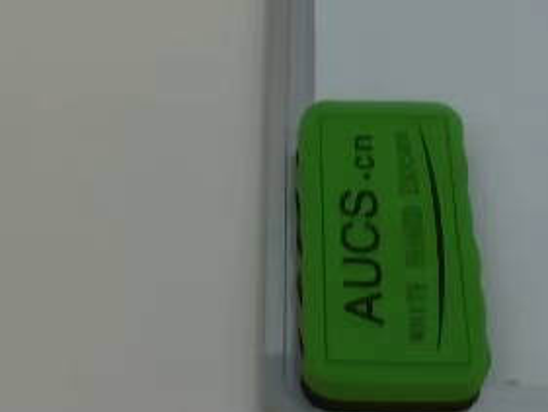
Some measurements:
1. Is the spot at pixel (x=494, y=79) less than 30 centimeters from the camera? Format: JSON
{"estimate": false}
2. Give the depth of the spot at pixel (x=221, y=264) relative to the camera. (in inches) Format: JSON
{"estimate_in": 16.2}
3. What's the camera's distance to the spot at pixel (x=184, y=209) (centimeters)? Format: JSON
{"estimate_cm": 42.4}
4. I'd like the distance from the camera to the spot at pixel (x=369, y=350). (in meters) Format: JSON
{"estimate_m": 0.368}
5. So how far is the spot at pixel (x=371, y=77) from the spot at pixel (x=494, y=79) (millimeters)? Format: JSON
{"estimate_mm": 49}
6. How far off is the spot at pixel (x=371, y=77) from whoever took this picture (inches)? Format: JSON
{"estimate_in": 18.2}
